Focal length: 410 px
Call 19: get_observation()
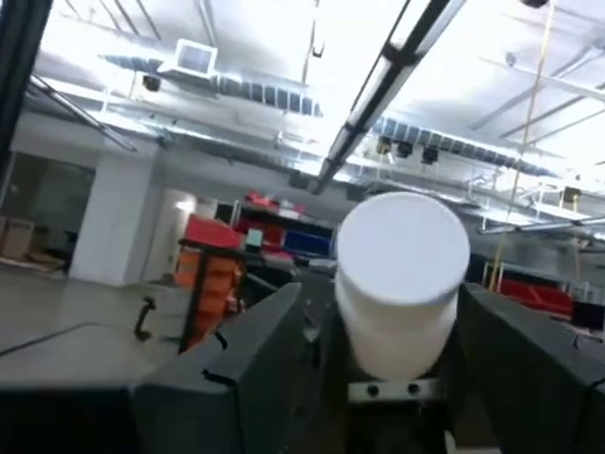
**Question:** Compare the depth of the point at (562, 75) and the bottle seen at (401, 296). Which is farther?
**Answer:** the point at (562, 75)

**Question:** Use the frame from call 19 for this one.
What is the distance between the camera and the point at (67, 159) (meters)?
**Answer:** about 5.93 m

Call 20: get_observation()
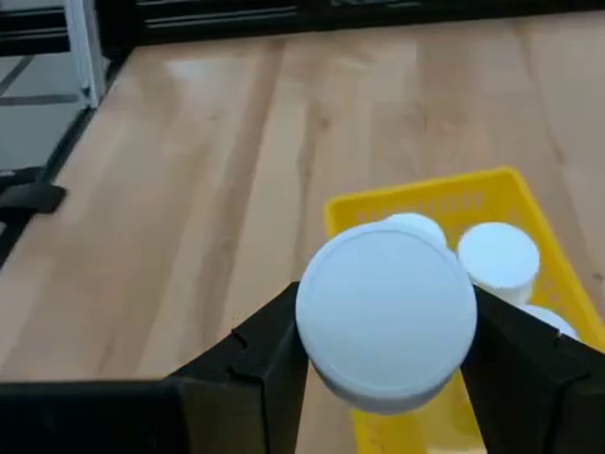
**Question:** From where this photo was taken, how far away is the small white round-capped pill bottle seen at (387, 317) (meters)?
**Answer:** about 0.08 m

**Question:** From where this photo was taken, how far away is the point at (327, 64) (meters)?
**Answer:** about 0.40 m

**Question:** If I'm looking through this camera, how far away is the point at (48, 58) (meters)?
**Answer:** about 0.50 m

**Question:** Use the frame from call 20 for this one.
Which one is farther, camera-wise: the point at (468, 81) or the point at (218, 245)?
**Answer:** the point at (468, 81)

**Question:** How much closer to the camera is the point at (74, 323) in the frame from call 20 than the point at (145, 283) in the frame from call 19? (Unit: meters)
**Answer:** 5.68 m

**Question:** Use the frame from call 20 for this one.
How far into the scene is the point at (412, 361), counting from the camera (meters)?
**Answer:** about 0.07 m

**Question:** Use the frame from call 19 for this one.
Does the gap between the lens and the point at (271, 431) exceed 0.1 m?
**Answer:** nope

